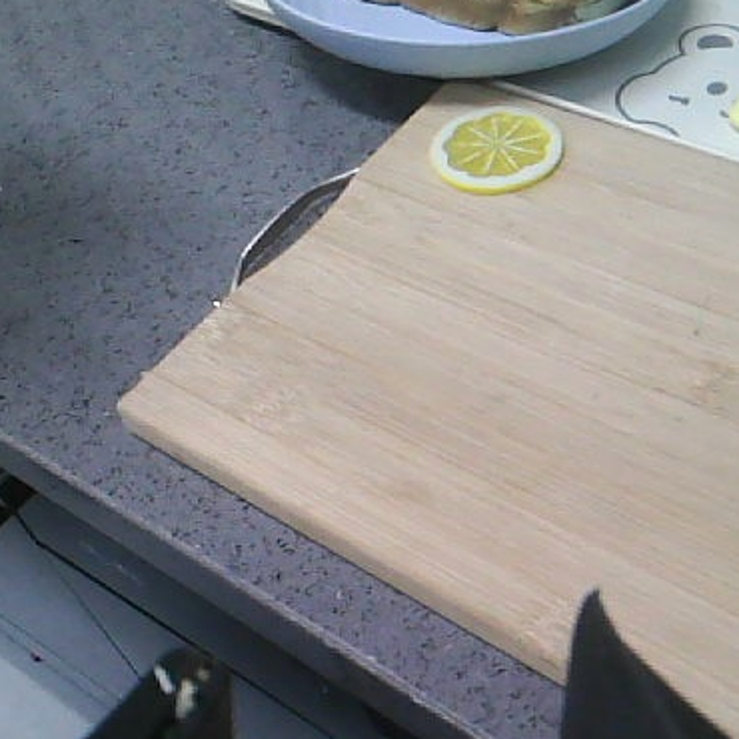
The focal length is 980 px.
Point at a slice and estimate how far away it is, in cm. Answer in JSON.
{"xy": [494, 148], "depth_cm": 43.8}
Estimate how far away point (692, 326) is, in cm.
36.8
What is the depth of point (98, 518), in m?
0.39
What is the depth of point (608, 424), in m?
0.35
